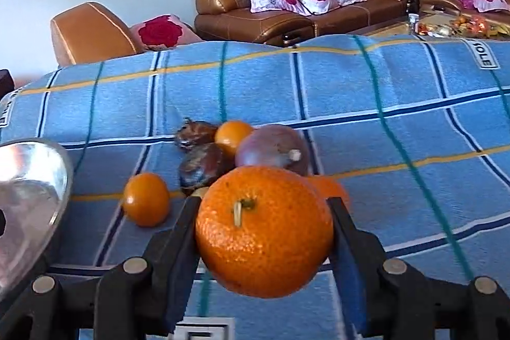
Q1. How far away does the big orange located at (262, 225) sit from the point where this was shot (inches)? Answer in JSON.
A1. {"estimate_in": 3.4}

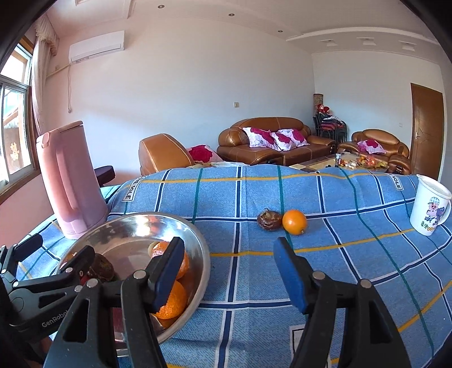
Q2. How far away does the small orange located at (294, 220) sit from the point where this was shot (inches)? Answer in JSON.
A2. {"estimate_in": 9.6}

